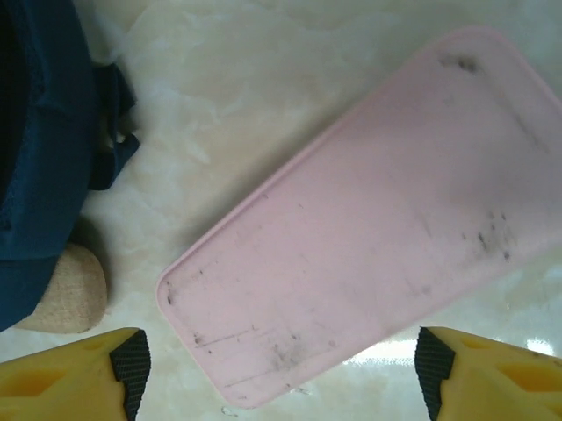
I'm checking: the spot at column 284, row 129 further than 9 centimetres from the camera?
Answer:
Yes
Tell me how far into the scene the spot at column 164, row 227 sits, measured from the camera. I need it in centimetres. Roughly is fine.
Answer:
22 centimetres, roughly.
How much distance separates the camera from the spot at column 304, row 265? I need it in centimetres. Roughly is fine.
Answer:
Maybe 17 centimetres.
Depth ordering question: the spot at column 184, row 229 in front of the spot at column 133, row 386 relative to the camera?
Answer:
No
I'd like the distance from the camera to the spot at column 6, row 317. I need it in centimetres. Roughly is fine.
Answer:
It's 19 centimetres away.
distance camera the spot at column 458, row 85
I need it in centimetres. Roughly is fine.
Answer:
Roughly 15 centimetres from the viewpoint.
